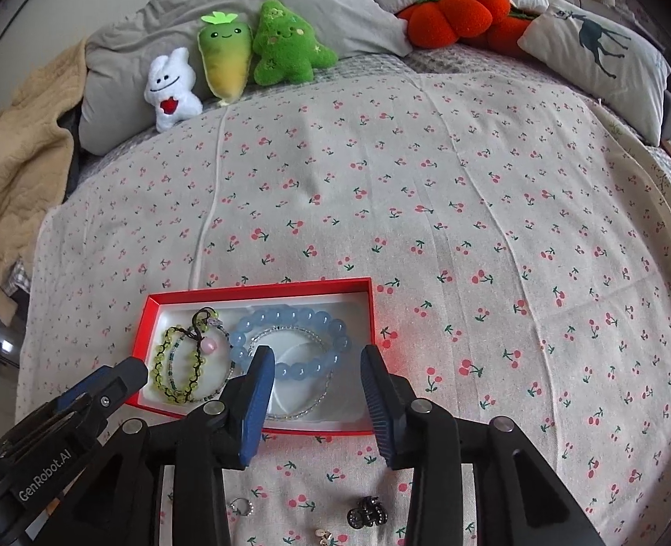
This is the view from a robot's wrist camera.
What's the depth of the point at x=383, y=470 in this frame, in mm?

Somewhere near 151 mm.

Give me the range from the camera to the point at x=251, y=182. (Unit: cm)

Roughly 31.4 cm from the viewpoint.

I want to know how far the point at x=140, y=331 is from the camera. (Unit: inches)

Close to 7.0 in.

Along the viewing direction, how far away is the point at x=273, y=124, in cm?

It's 33.3 cm away.

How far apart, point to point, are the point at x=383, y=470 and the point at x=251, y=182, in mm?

Straight line: 318 mm.

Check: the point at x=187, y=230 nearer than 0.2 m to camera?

no

